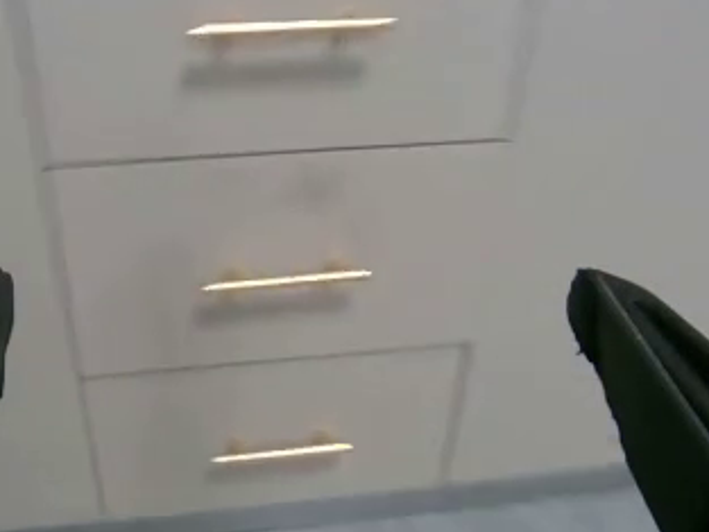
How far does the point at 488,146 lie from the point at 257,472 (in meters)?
0.410

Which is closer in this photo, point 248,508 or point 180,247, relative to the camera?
point 180,247

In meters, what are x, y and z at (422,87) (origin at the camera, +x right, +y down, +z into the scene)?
(0.052, -0.145, 0.624)

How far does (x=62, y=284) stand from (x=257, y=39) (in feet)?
0.874

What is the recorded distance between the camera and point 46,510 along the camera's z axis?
739 millimetres

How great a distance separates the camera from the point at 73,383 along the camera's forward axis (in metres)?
0.670

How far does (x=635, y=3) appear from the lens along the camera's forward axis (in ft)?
2.117

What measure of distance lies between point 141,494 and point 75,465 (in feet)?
0.269

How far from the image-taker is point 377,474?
829 millimetres

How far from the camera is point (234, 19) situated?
1.823ft

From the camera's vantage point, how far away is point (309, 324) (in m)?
0.704

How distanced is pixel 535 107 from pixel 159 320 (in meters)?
0.378

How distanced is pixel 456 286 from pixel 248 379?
221mm

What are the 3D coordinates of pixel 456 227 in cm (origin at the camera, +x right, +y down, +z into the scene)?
(8.9, -3.3, 69.5)

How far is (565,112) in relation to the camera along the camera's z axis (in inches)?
26.47

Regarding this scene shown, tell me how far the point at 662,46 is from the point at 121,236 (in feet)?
1.591

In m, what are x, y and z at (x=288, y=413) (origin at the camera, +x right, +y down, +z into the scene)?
(-0.070, 0.153, 0.750)

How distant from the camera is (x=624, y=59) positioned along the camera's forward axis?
2.183 feet

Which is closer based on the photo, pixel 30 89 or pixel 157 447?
pixel 30 89

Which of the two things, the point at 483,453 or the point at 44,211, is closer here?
the point at 44,211

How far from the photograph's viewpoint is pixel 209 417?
28.67 inches
